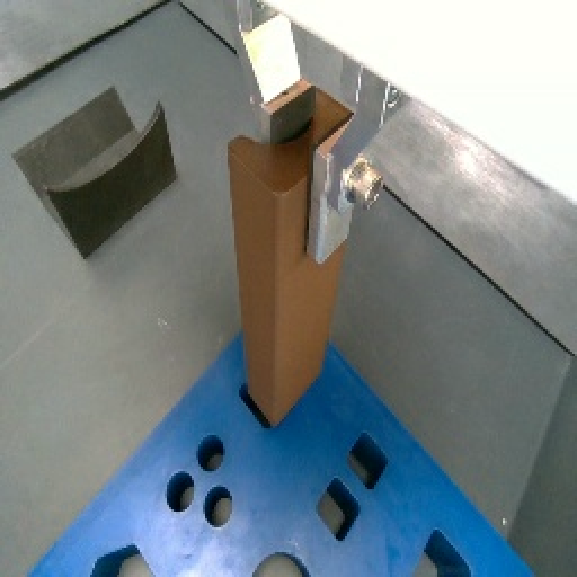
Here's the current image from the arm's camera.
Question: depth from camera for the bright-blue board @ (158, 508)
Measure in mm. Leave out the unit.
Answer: 227

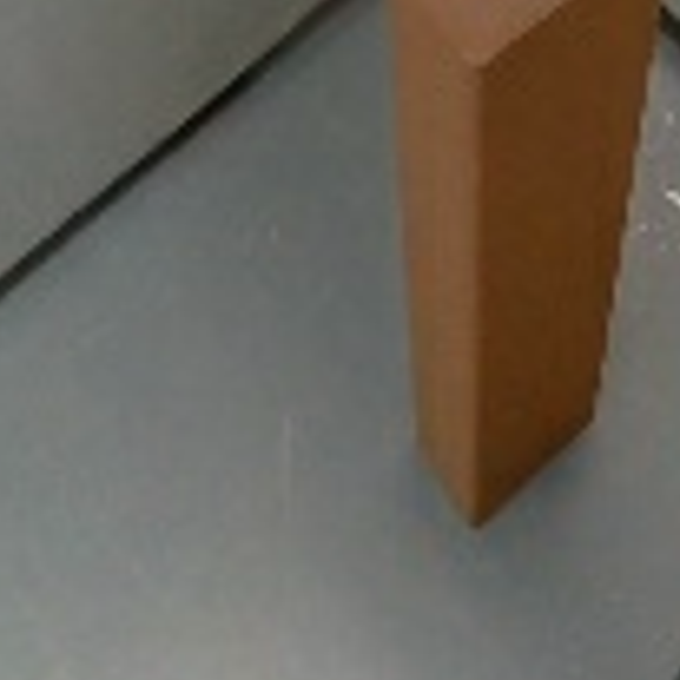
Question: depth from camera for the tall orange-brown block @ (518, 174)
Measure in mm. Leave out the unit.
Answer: 196

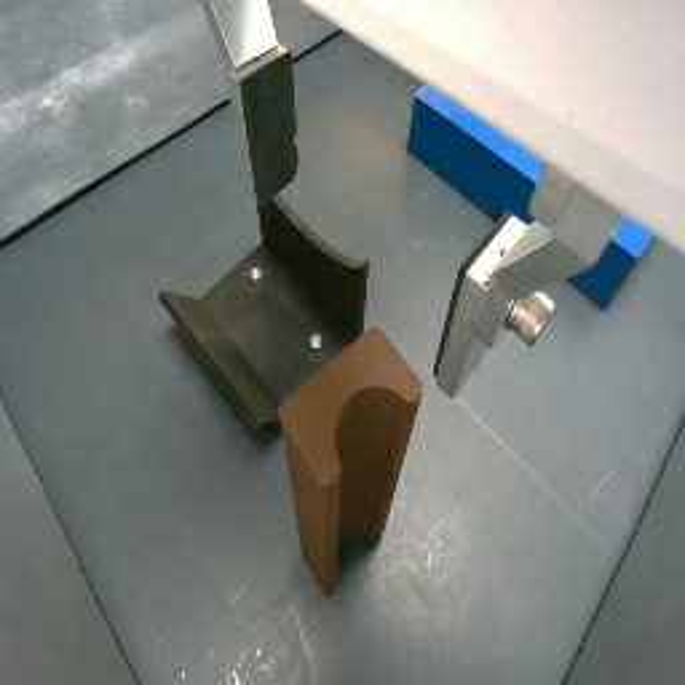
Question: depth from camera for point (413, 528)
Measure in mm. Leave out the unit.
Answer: 281

